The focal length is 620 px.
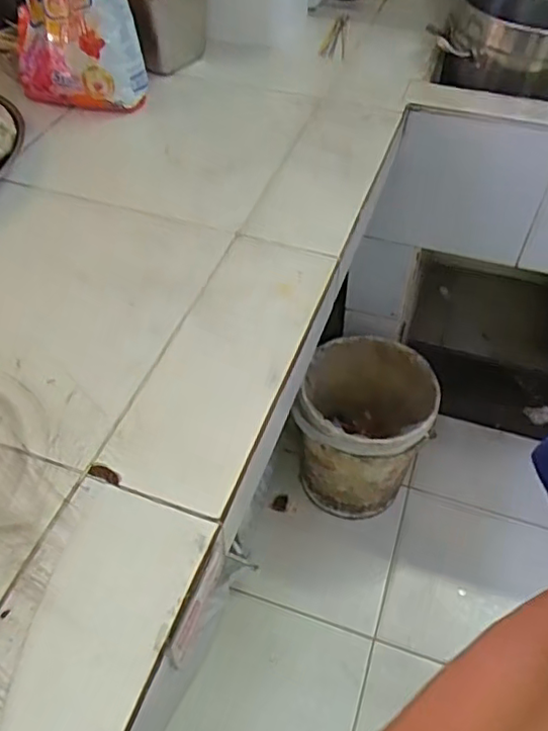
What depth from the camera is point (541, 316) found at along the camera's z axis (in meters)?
1.92

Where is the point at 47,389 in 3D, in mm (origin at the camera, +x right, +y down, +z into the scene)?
(-245, 26, 662)

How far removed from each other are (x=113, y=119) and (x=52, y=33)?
0.522 ft

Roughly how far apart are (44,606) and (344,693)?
104.6 centimetres

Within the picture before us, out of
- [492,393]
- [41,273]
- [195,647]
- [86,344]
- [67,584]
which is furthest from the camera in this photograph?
[492,393]

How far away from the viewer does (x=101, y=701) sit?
494 millimetres

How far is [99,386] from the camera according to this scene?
0.69 m

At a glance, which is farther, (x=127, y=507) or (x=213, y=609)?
(x=213, y=609)

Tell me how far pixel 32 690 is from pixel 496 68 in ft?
4.19

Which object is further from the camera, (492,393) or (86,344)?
(492,393)

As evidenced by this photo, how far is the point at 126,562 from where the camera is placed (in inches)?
21.52

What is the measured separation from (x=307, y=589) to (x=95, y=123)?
1.10 meters

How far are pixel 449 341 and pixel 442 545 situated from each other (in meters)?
0.70

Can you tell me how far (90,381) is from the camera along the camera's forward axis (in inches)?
26.92

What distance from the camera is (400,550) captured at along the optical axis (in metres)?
1.59

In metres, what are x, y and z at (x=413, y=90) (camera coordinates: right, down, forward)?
(0.263, -0.521, 1.195)

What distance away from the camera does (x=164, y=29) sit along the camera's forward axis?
1147 mm

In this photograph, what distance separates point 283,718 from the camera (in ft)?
4.34

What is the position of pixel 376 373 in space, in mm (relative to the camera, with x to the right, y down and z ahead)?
(252, 21, 1537)

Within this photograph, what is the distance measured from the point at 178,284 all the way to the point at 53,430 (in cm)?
25.2

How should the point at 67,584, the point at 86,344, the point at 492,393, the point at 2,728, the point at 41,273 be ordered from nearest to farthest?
the point at 2,728 → the point at 67,584 → the point at 86,344 → the point at 41,273 → the point at 492,393

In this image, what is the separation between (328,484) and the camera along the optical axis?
4.988 feet

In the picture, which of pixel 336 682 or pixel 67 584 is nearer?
pixel 67 584
